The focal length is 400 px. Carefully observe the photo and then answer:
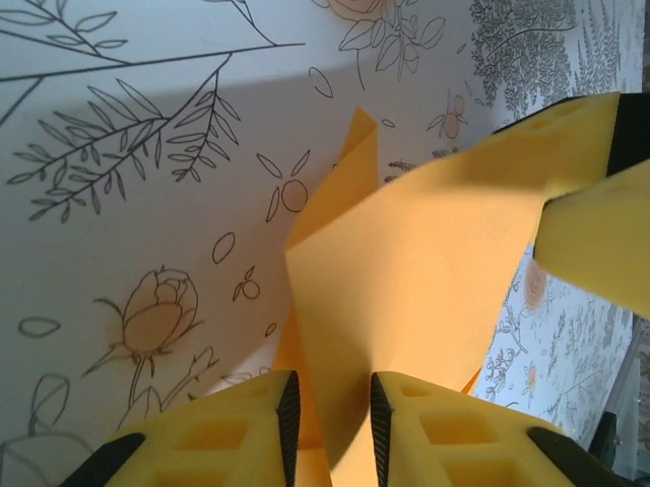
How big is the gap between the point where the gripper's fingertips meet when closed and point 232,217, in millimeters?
48

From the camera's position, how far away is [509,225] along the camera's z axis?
0.440ft

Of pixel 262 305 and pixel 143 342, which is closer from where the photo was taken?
pixel 143 342

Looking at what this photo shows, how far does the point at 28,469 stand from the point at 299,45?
11.3cm

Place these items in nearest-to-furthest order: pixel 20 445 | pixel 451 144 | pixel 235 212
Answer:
pixel 20 445
pixel 235 212
pixel 451 144

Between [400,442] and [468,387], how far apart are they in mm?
139

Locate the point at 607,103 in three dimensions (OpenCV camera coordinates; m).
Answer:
(0.088, -0.044, 0.123)

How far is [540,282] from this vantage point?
26.2 centimetres

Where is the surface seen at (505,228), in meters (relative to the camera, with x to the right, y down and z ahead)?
(0.060, -0.005, 0.134)

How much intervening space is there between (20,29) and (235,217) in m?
0.052

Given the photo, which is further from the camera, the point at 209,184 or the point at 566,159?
the point at 566,159

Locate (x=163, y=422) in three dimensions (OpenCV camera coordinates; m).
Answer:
(-0.028, 0.031, 0.067)

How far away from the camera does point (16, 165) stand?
68 millimetres

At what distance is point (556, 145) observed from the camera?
123 mm

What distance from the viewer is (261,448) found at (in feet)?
0.199

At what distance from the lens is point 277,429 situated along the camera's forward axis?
0.071 meters

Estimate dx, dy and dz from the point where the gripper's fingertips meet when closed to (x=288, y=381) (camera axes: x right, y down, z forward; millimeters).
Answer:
(-10, -5, -9)

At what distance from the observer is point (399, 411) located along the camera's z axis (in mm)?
70

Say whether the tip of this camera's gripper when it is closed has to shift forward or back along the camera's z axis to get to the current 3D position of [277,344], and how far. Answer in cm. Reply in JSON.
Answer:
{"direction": "forward", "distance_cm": 1.7}

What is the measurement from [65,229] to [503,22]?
209 mm

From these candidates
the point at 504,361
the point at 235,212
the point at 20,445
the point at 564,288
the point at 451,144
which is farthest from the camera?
the point at 564,288

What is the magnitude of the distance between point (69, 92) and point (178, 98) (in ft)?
0.068

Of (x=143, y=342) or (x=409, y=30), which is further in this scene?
(x=409, y=30)

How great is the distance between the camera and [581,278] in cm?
7.9

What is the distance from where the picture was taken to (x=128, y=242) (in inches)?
3.20

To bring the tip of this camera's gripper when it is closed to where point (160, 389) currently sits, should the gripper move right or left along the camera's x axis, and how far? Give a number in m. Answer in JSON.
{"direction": "left", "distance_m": 0.040}

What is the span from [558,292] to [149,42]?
1.001 feet
